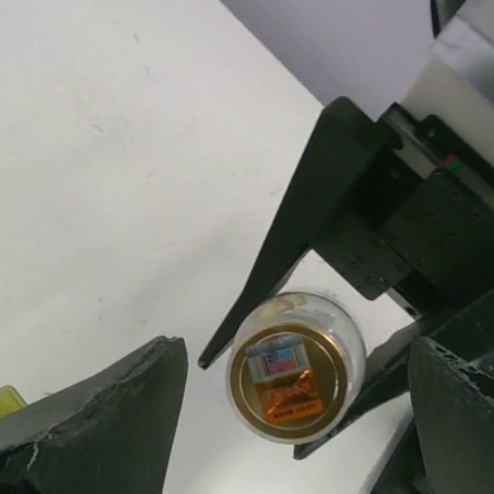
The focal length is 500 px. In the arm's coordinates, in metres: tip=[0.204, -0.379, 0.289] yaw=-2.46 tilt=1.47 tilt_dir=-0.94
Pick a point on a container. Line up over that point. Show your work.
Container: at (295, 370)
Going straight down, the gripper lands at: (294, 346)
Offset right in the image ≈ 0.003 m
Offset up in the image ≈ -0.005 m
Image right, in the arm's axes = (cos(yaw), sin(yaw)) = (cos(-2.46), sin(-2.46)) = (-0.777, -0.630)
Image up, in the arm's axes = (-sin(yaw), cos(yaw)) = (0.630, -0.777)
Move = offset right × image right + offset up × image up = 0.003 × (-0.777, -0.630) + (-0.005) × (0.630, -0.777) = (-0.005, 0.002) m
Target = tip + move = (0.204, -0.379) + (-0.005, 0.002) = (0.199, -0.377) m
Length of the move = √((-0.005)² + 0.002²) = 0.005 m
Already lined up (within 0.02 m)? 0.005 < 0.02, so yes
